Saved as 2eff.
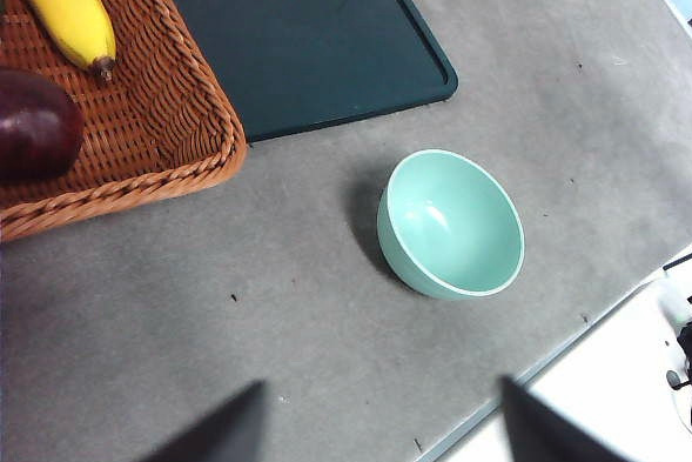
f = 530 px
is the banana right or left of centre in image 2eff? left
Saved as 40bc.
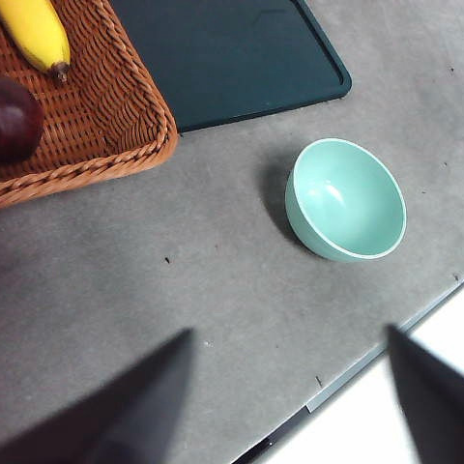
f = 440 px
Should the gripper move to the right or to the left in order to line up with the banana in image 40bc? left
